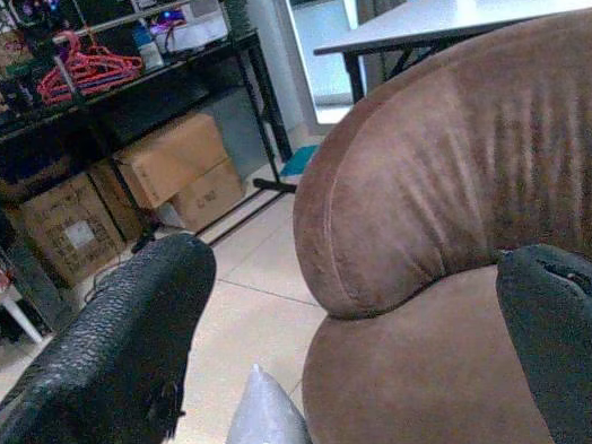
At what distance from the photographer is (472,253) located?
744mm

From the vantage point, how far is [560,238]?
0.677m

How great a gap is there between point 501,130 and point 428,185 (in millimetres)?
135

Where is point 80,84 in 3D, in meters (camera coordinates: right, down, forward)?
(-0.660, -0.423, 1.436)

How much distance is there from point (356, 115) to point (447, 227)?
0.233 meters

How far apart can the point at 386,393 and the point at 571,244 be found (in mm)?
365

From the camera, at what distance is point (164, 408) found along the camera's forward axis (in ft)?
0.249

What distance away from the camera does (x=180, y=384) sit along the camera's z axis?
3.23 inches

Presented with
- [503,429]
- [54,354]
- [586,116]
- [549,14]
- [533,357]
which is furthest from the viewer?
[549,14]

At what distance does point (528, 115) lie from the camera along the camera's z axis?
2.173 feet

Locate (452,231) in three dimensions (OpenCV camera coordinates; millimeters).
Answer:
(252, 15, 728)

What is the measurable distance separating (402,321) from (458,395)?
160 mm

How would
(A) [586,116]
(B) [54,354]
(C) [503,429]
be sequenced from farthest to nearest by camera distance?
(A) [586,116]
(C) [503,429]
(B) [54,354]

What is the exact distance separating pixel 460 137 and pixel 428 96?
0.267ft

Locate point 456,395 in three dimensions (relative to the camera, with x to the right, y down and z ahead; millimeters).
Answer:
(194, 210, 541)

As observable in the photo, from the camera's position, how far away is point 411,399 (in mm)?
561

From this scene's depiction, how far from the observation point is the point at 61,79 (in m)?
1.422

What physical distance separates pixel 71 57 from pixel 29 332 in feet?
2.950

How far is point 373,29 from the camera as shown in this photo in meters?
1.048

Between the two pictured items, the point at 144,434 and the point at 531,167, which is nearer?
the point at 144,434

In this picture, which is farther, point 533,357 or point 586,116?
point 586,116

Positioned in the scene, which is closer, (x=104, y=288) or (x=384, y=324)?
(x=104, y=288)

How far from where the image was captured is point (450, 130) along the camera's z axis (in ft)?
2.304
